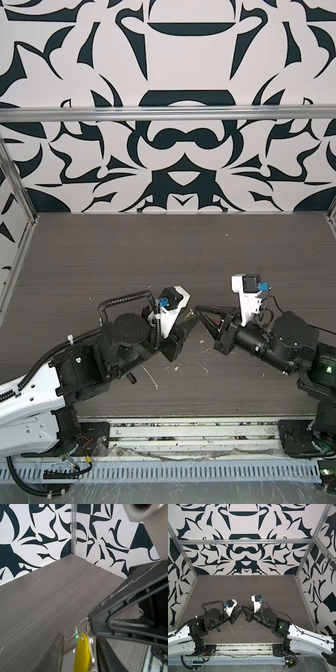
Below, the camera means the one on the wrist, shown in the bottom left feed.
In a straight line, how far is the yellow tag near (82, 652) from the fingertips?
2.3 cm
